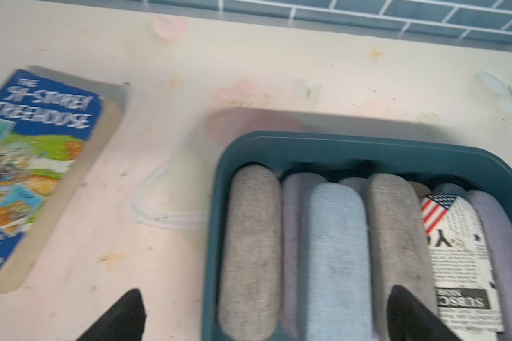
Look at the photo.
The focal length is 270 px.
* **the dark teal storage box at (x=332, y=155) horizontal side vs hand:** right
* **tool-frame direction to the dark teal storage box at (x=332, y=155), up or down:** down
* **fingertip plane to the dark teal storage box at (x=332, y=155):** 215 millimeters
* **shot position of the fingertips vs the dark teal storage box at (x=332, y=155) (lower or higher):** lower
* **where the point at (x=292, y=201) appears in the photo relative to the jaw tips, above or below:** above
